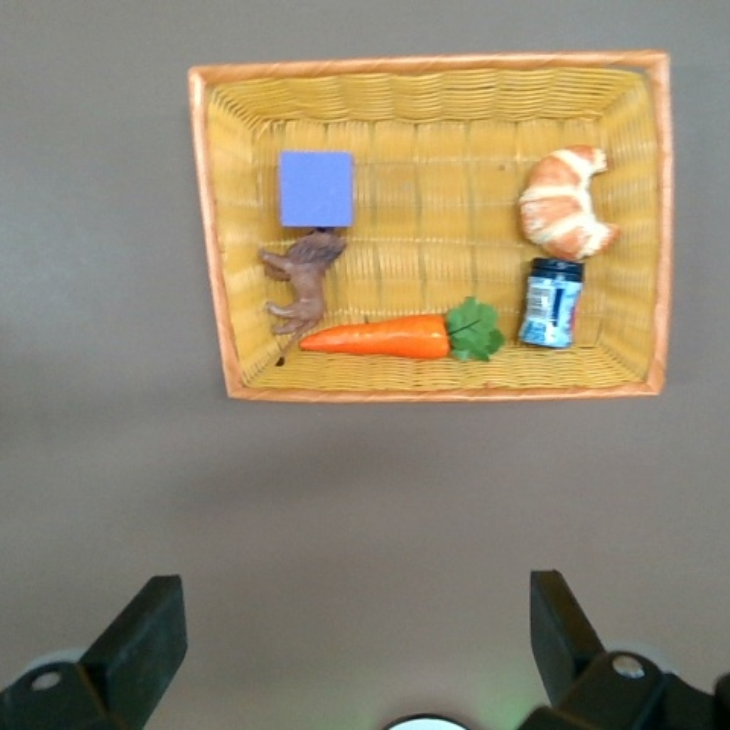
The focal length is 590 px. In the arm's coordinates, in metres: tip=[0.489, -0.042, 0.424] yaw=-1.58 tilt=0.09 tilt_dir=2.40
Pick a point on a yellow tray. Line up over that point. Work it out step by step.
Yellow tray: pixel (426, 73)
Going straight down, the gripper lands at: (408, 353)
Gap right in the image ~ 0.017 m
Gap up in the image ~ 0.236 m
Image right, in the arm's axes = (cos(yaw), sin(yaw)) = (cos(-1.58), sin(-1.58)) = (-0.009, -1.000)
Image up, in the arm's axes = (-sin(yaw), cos(yaw)) = (1.000, -0.009)
Move = gap right * image right + gap up * image up = 0.017 * (-0.009, -1.000) + 0.236 * (1.000, -0.009) = (0.236, -0.019) m
Target = tip + move = (0.489, -0.042) + (0.236, -0.019) = (0.725, -0.061) m
Length of the move = sqrt(0.236**2 + (-0.019)**2) = 0.237 m
Lined up already (within 0.02 m)? 0.237 >= 0.02, so no
